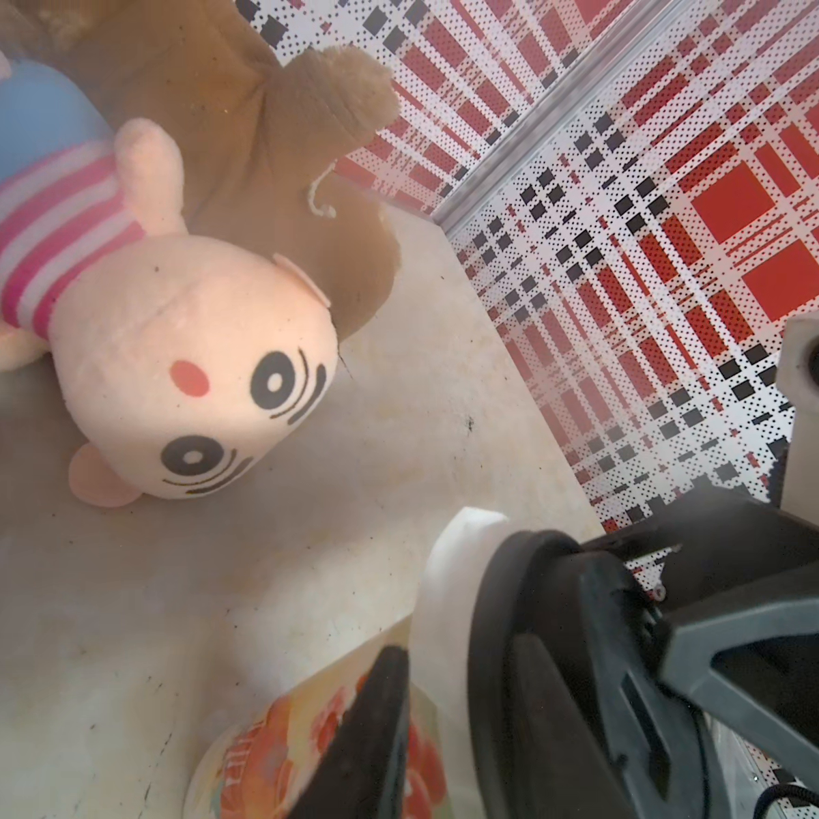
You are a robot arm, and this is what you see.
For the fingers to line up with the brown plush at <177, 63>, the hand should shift 12.6 cm to the left.
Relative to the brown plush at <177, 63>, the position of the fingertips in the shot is lower.
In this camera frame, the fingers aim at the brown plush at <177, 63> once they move up.
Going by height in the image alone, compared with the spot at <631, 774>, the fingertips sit higher.
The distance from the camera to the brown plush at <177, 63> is 20.7 cm.
